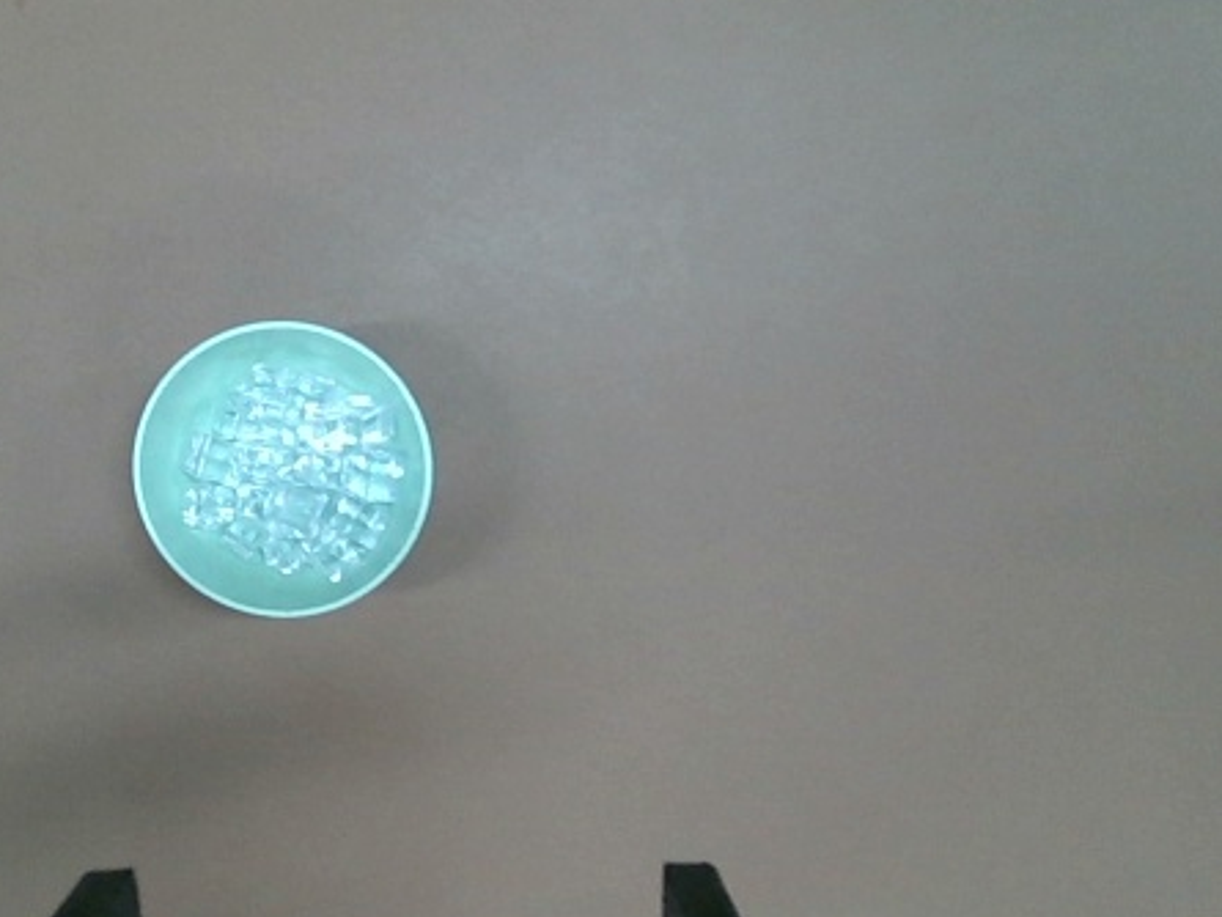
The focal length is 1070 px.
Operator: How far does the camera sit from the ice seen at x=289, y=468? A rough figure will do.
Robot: The distance from the camera to the ice seen at x=289, y=468 is 507 millimeters.
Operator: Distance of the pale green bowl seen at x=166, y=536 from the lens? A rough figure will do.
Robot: The pale green bowl seen at x=166, y=536 sits 489 millimeters from the camera.
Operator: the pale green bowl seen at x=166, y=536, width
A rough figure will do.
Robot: The physical width of the pale green bowl seen at x=166, y=536 comes out to 136 millimeters.
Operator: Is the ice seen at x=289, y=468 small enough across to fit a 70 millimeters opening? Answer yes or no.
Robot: no
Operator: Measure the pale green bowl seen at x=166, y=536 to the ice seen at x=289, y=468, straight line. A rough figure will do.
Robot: In the real scene, the pale green bowl seen at x=166, y=536 and the ice seen at x=289, y=468 are separated by 65 millimeters, point to point.
